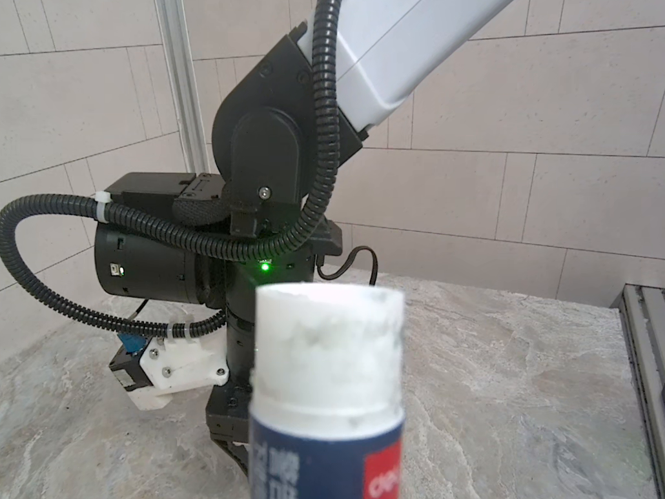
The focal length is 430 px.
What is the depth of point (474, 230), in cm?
67.1
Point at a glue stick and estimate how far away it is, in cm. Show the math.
Pixel: (325, 407)
Opposite edges: (249, 471), (399, 474)
Size in pixels = √((399 - 249)² + (474 - 471)²) = 150 px
Physical size ≈ 2.4 cm
Distance = focal length × physical size / size in pixels = 430 × 2.4 / 150 = 6.9 cm
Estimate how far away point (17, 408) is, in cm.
49.0
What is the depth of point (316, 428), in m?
0.063
